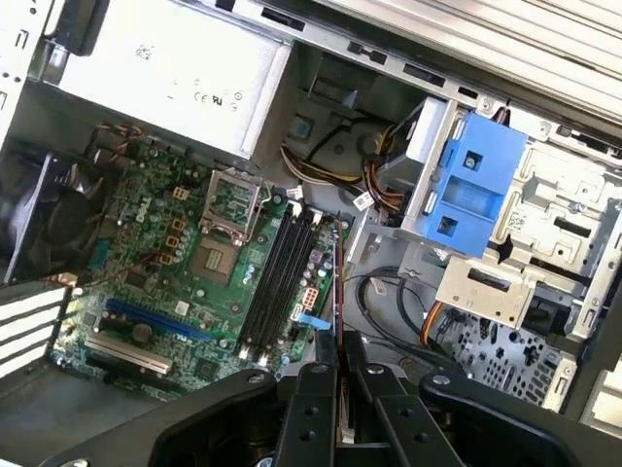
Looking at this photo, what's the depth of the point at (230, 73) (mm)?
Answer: 241
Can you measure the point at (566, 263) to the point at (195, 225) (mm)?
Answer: 316
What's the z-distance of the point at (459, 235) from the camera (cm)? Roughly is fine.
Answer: 24
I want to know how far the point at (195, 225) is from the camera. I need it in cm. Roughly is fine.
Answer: 39
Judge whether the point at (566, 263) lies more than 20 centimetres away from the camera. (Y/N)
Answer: Y.
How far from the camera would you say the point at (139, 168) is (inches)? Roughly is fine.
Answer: 15
